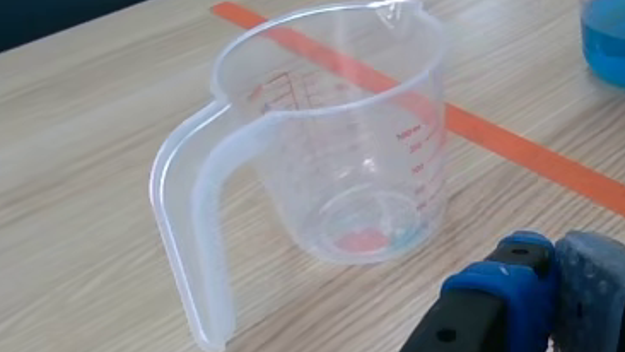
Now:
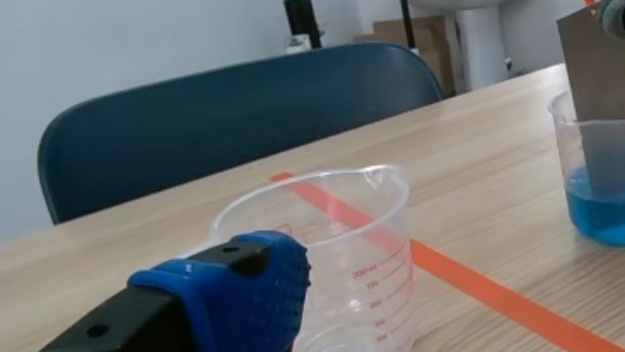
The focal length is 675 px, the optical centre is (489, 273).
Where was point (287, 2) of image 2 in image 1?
out of view
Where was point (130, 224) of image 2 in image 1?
[48, 70]
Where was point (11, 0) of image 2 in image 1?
out of view
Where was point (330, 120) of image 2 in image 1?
out of view
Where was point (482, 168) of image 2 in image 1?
out of view
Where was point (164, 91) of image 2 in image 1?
out of view
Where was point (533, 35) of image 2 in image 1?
out of view
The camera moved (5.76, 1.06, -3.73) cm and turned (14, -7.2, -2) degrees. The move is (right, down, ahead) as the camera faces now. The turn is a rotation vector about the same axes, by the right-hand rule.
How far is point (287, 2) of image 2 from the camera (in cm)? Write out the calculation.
Match in image 1: out of view, so can't triangulate
Depth ~ 213.5 cm
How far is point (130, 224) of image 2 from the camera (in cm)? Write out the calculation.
Match in image 1: (48, 70)
Lens distortion: too large to triangulate
Depth ~ 56.2 cm
